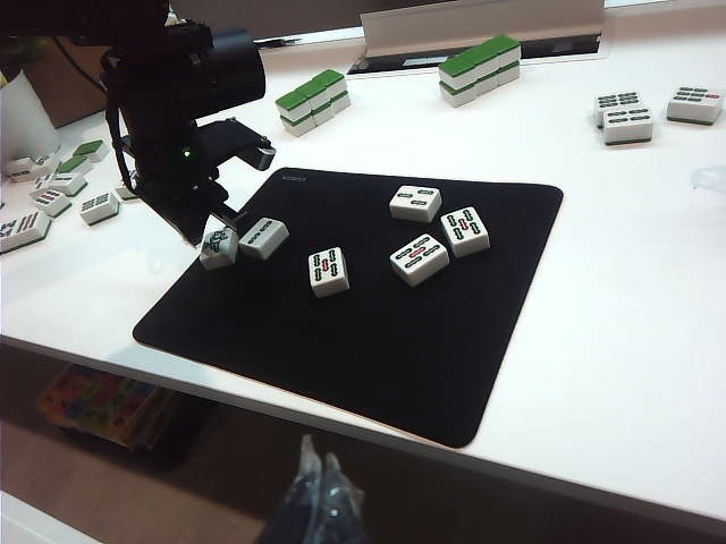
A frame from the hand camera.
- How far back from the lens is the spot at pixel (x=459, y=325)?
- I'd estimate 42.1 cm.
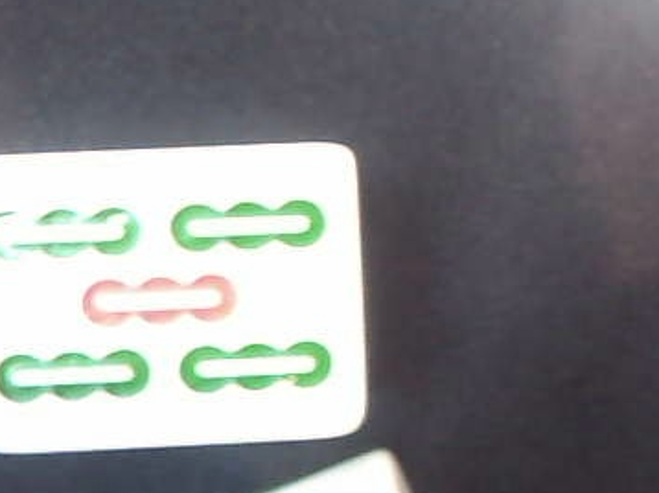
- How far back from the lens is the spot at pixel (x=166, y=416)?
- I'd estimate 9.2 cm.
